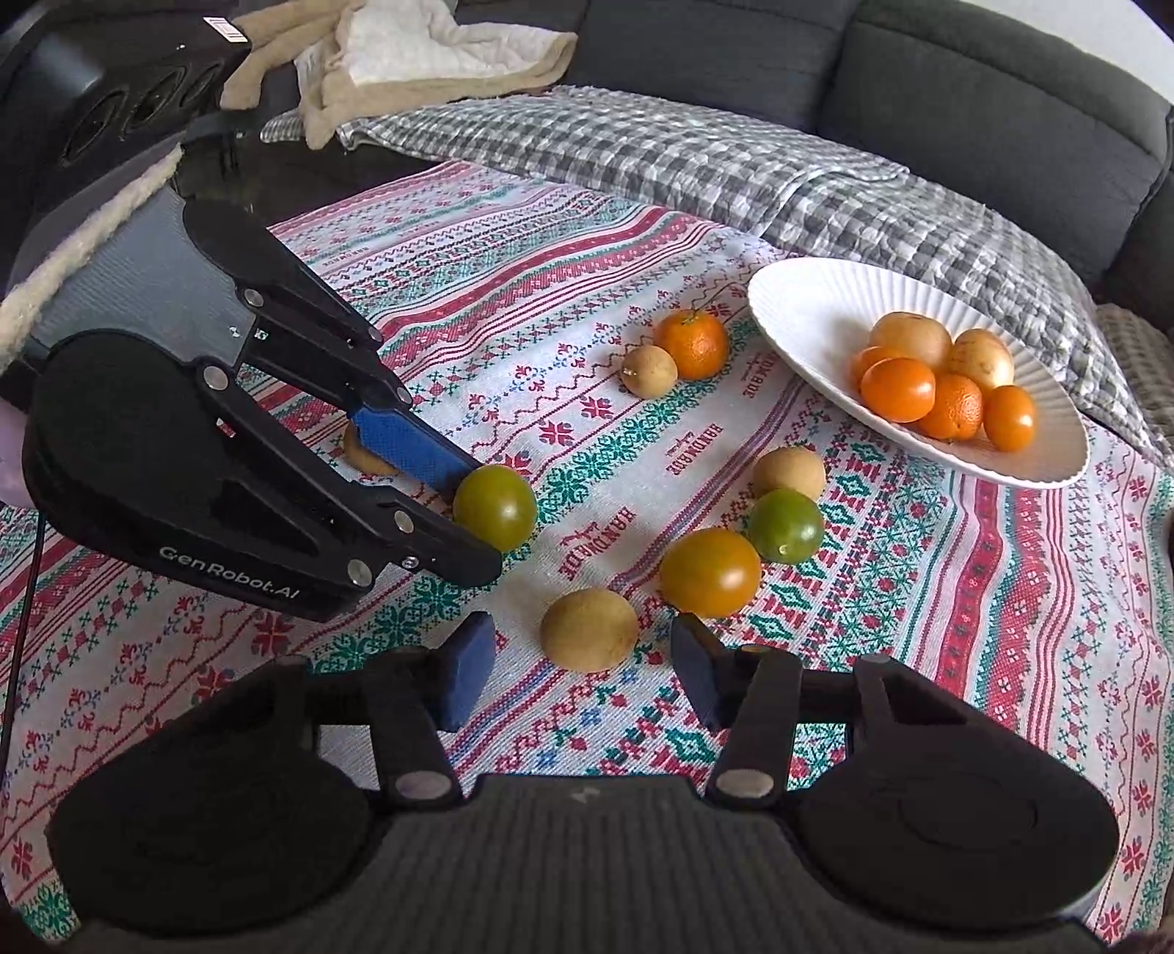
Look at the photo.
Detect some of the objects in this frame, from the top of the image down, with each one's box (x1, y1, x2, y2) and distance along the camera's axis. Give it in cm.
1. checkered blanket: [338, 87, 1174, 468]; 38.6 cm
2. white plate: [748, 258, 1089, 489]; 28.9 cm
3. orange tomato: [654, 310, 729, 381]; 25.2 cm
4. small brown potato: [868, 311, 952, 371]; 24.2 cm
5. small brown potato: [946, 329, 1014, 393]; 21.9 cm
6. small brown potato: [620, 344, 678, 399]; 24.4 cm
7. orange tomato: [850, 345, 907, 389]; 24.5 cm
8. orange tomato: [860, 357, 936, 423]; 21.2 cm
9. orange tomato: [917, 373, 983, 441]; 20.9 cm
10. orange tomato: [984, 385, 1038, 452]; 19.9 cm
11. small brown potato: [342, 422, 398, 477]; 19.5 cm
12. small brown potato: [752, 447, 827, 501]; 19.9 cm
13. small brown potato: [540, 588, 639, 674]; 15.1 cm

